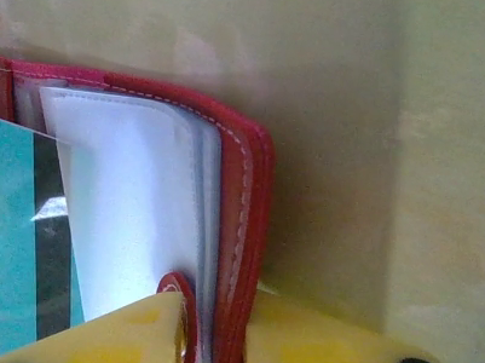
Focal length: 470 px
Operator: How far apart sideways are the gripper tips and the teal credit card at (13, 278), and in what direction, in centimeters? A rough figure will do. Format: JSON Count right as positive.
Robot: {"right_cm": -6}
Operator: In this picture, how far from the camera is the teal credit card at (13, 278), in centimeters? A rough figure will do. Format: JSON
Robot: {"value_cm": 14}
